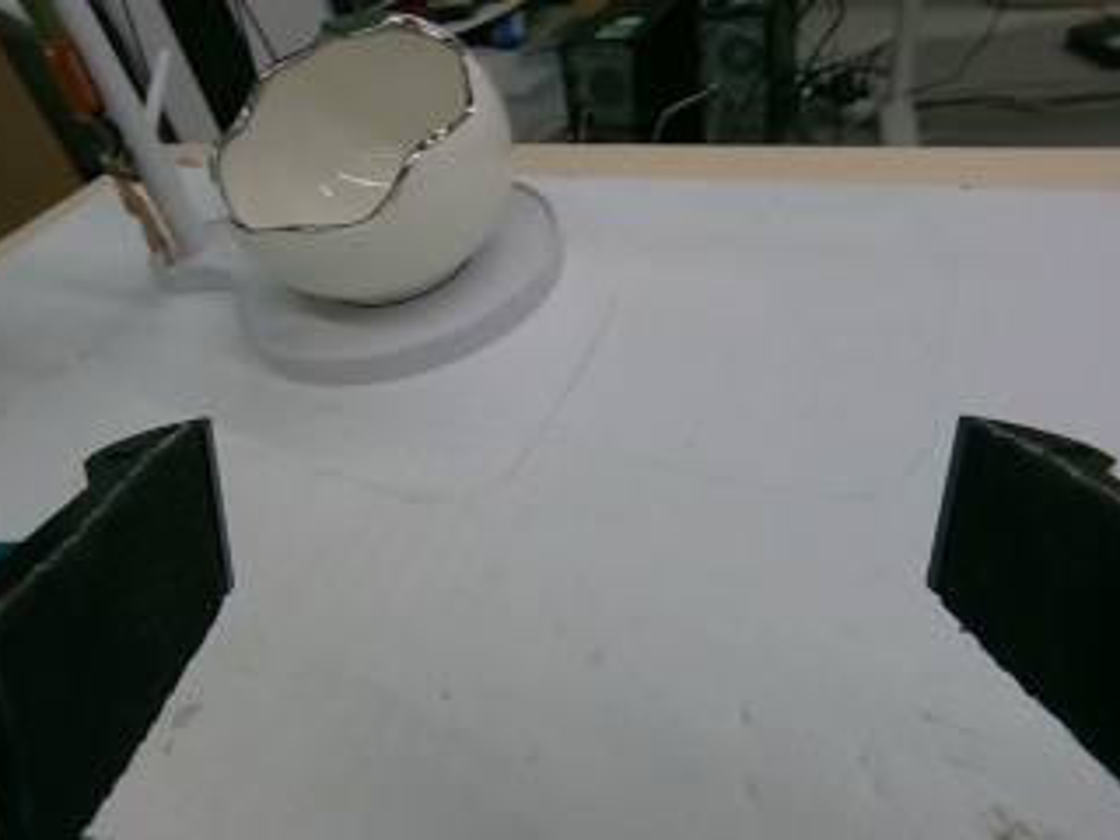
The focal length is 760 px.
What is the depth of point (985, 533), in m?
0.08
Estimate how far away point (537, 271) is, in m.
0.35
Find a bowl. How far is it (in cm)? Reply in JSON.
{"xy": [358, 162], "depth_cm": 38.9}
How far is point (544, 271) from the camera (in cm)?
35.3
